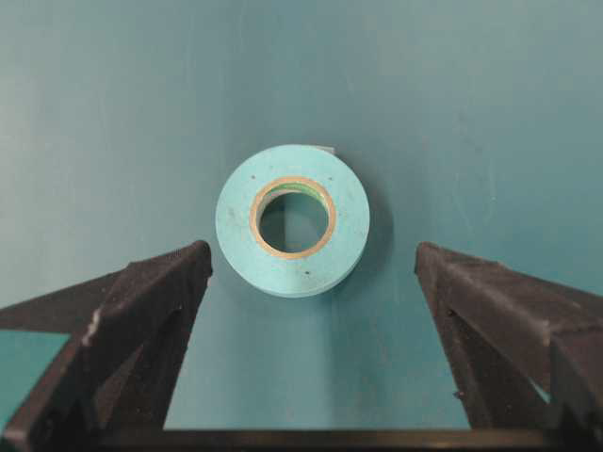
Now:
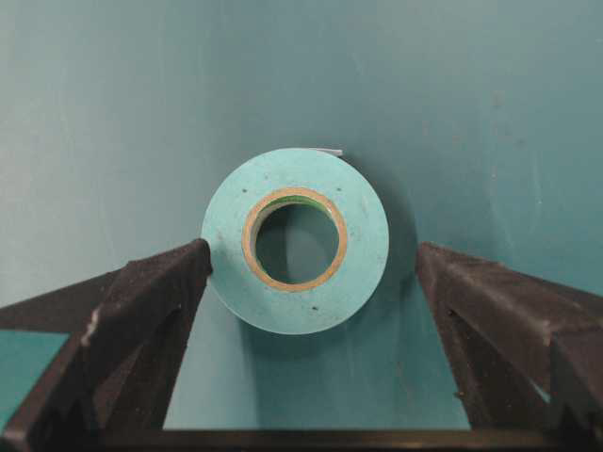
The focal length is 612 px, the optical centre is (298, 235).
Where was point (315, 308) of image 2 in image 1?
[307, 272]
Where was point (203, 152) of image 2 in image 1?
[219, 146]
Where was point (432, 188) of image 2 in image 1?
[407, 183]
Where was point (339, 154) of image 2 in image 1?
[331, 151]
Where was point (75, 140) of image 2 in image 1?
[112, 133]
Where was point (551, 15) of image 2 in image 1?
[507, 49]
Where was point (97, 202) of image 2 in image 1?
[128, 184]
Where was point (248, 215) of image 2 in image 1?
[255, 196]
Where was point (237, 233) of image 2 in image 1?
[246, 210]
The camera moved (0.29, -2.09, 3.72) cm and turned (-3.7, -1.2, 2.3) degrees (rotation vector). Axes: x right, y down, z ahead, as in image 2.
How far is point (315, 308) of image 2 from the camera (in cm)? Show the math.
In image 1: (307, 272)
Lens distortion: small
Without the rotation = (307, 272) rotated by (3.7, 1.2, -2.3) degrees = (320, 232)
Disparity in y = 232 − 308 = -76 px
Pixels from centre = 232 − 235 = -3 px
Depth = (focal length × move down − pixels from centre × move ahead) ÷ disparity = (612 × (-2.09) − (-3) × 3.72) ÷ (-76) = (-1279.08 − (-11.16)) ÷ (-76) = -1267.92 ÷ (-76) = 16.7 cm
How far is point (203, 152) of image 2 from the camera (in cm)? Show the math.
In image 1: (219, 146)
Lens distortion: small
Without the rotation = (219, 146) rotated by (3.7, 1.2, -2.3) degrees = (227, 109)
Disparity in y = 109 − 152 = -43 px
Pixels from centre = 109 − 235 = -126 px
Depth = (focal length × move down − pixels from centre × move ahead) ÷ disparity = (612 × (-2.09) − (-126) × 3.72) ÷ (-43) = (-1279.08 − (-468.72)) ÷ (-43) = -810.36 ÷ (-43) = 18.8 cm
